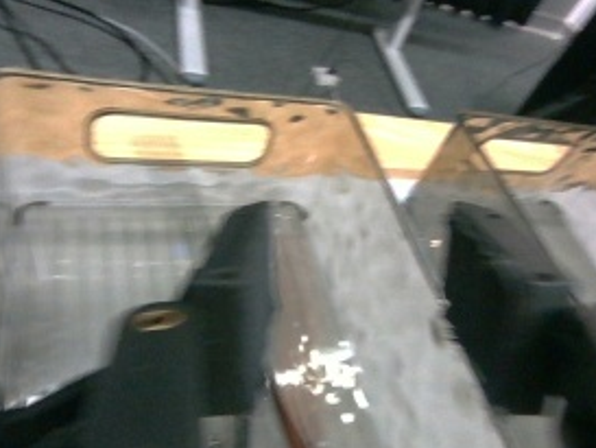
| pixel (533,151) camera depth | 1.0 ft |
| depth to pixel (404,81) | 5.3 ft |
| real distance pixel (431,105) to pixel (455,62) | 1.3 ft |
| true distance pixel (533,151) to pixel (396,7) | 6.5 ft |
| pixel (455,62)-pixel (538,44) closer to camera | Pixel (455,62) |
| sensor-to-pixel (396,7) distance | 6.7 ft |
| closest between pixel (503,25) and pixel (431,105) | Pixel (431,105) |
